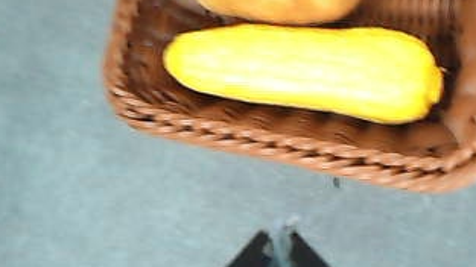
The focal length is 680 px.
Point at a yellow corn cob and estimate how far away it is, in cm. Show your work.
Position in the image: (370, 73)
Edge pixels: (171, 42), (442, 85)
Span in pixels = √((442 − 171)² + (85 − 42)²) = 274 px
Actual span ≈ 12.9 cm
Depth = focal length × actual span / span in pixels = 680 × 12.9 / 274 = 32.0 cm
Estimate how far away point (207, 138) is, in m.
0.305
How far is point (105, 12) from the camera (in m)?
0.405
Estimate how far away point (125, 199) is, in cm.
38.4
